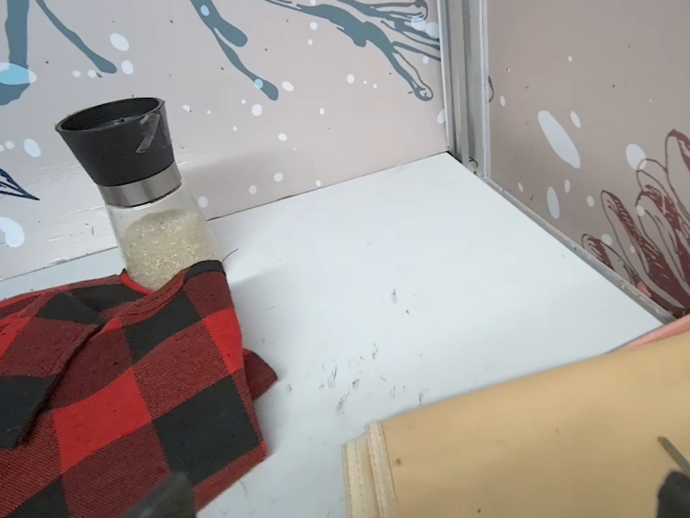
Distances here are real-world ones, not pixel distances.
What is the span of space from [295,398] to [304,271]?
0.393 ft

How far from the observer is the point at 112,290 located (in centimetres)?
35.2

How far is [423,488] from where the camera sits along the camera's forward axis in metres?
0.199

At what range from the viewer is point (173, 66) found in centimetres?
47.9

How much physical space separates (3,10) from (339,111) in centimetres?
30.0

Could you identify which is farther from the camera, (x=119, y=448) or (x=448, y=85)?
(x=448, y=85)

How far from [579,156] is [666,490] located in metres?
0.372

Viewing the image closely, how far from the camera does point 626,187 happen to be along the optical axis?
1.151 feet

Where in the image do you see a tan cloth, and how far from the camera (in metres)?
[686, 430], 0.203 metres

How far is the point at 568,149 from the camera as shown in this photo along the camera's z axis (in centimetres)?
40.5

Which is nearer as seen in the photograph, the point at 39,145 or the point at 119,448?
the point at 119,448

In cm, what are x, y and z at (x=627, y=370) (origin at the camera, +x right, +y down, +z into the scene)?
(15.0, 5.5, 22.6)

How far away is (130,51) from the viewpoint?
18.27 inches

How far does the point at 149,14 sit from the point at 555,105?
38.8cm

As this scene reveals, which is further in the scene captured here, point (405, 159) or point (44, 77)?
point (405, 159)

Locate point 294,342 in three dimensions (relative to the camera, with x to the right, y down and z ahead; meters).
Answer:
(-0.030, 0.050, 0.316)

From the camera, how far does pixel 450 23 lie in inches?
19.52

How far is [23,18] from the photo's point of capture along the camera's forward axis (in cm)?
43.1
